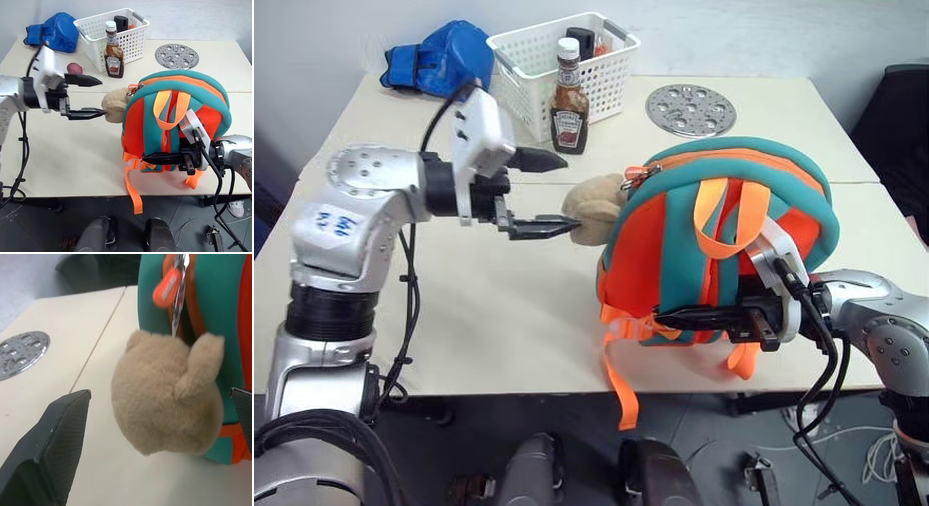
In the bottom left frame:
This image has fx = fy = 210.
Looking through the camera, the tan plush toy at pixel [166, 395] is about 11 centimetres away.
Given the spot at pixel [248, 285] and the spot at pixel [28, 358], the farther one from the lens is the spot at pixel [28, 358].
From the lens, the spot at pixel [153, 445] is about 11 centimetres away.
